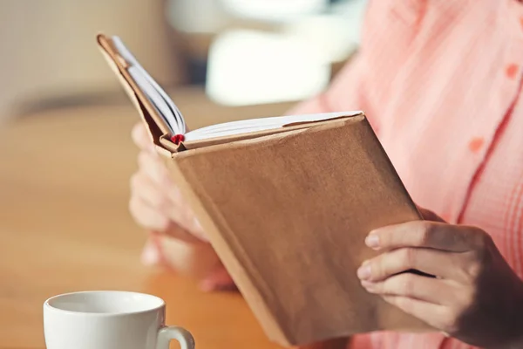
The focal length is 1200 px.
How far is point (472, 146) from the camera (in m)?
1.271
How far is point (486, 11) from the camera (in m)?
1.352
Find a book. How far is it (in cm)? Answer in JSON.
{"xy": [283, 207], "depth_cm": 103.7}
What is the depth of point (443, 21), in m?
1.402
